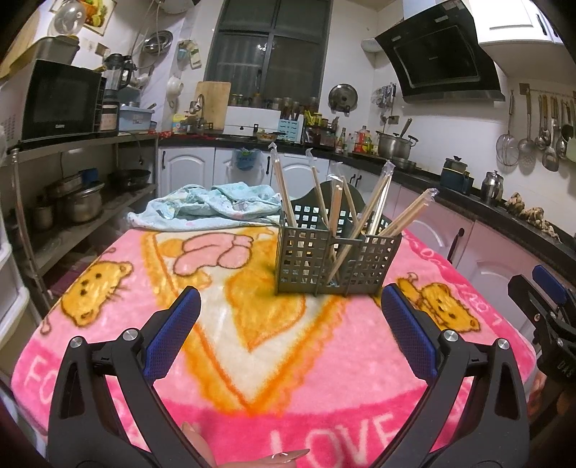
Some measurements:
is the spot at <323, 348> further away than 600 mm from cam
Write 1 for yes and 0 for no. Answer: 0
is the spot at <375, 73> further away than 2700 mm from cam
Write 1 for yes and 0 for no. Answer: 0
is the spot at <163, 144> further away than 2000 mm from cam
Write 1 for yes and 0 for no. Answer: 0
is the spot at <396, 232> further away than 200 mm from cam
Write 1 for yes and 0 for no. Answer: 1
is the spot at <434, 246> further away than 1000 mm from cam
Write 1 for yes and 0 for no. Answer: 0
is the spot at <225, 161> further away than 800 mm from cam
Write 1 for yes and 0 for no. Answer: 1
